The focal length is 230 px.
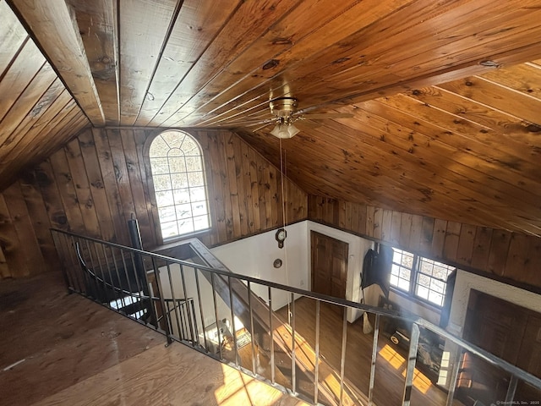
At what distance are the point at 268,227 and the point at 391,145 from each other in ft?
10.7

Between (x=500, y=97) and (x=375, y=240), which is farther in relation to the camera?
(x=375, y=240)

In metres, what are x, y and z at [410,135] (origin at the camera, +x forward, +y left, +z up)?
(1.92, -1.16, 0.56)

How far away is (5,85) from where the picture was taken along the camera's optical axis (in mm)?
805

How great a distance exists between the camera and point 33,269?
3.07 metres

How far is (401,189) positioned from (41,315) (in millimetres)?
4390

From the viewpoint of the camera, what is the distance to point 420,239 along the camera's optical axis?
146 inches

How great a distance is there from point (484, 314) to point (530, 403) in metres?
1.14

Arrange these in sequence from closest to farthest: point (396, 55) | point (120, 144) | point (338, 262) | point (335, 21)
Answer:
point (335, 21) → point (396, 55) → point (120, 144) → point (338, 262)

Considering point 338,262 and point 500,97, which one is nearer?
point 500,97

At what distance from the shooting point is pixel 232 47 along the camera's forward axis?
2.74 ft

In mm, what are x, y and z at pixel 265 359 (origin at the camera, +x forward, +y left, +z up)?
(3732, 75, -2520)

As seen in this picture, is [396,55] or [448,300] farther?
[448,300]

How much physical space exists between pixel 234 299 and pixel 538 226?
10.3ft

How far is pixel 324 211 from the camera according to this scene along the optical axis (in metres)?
5.23

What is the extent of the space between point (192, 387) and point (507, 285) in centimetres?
387

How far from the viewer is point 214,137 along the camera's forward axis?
4.00 metres

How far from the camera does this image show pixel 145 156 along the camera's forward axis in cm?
349

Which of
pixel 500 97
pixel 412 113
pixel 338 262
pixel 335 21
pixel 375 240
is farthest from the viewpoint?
pixel 338 262

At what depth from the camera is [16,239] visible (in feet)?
9.57

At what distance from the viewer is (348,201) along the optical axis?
464 centimetres

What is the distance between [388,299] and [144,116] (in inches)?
222

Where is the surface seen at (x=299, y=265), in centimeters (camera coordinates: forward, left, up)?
(590, -74, -158)
